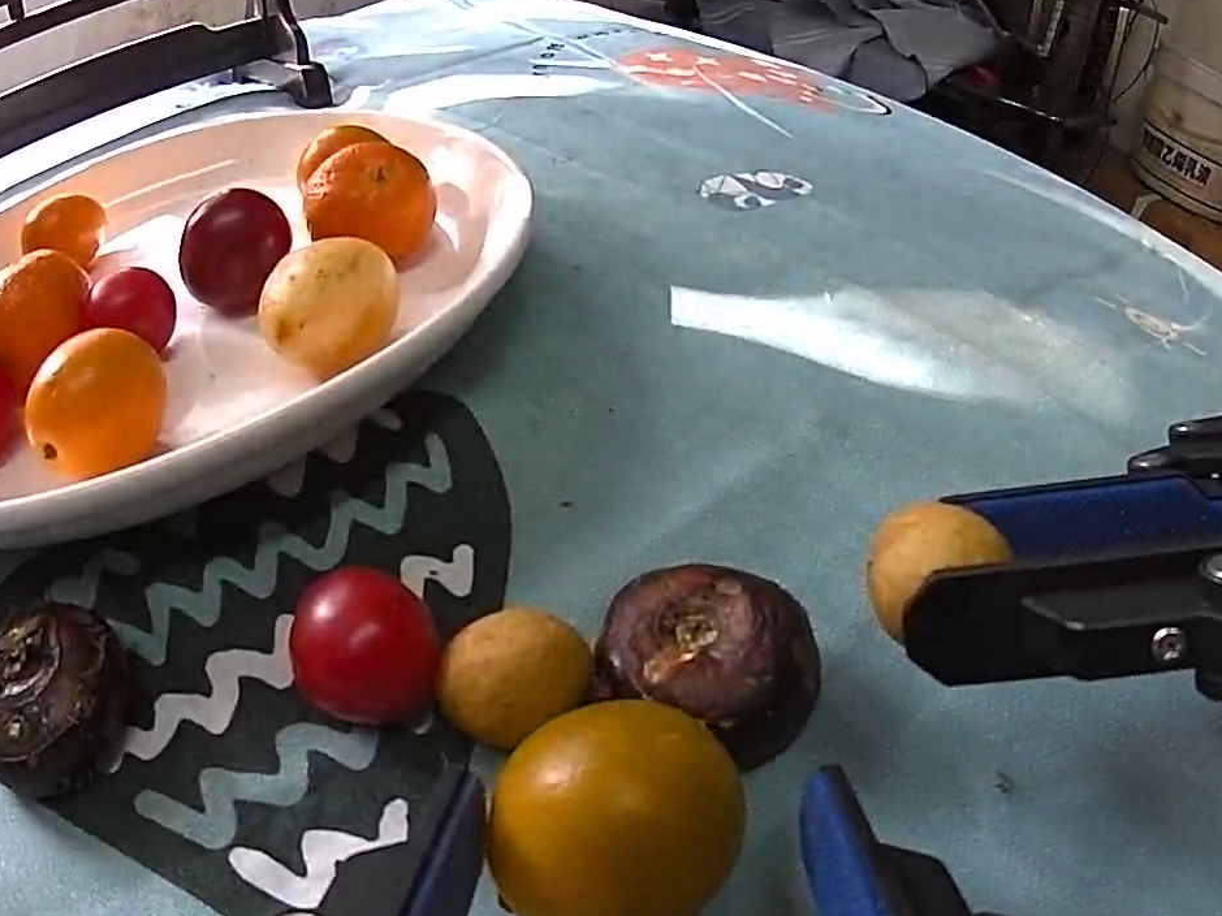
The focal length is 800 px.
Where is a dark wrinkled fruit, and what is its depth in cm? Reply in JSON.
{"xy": [716, 642], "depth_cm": 14.4}
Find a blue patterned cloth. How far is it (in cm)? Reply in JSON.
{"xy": [787, 307], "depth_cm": 24.8}
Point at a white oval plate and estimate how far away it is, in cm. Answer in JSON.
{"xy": [145, 184], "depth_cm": 27.3}
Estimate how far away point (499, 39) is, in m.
0.461
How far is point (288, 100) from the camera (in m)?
0.408
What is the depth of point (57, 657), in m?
0.128
